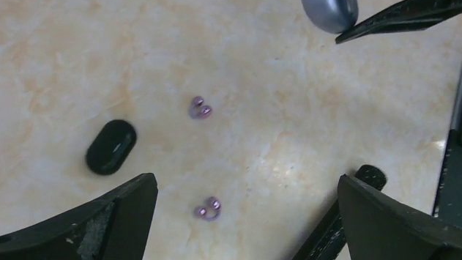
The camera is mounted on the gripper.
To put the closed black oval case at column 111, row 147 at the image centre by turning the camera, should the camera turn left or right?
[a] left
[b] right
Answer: a
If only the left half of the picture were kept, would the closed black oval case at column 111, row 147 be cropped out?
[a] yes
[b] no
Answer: b
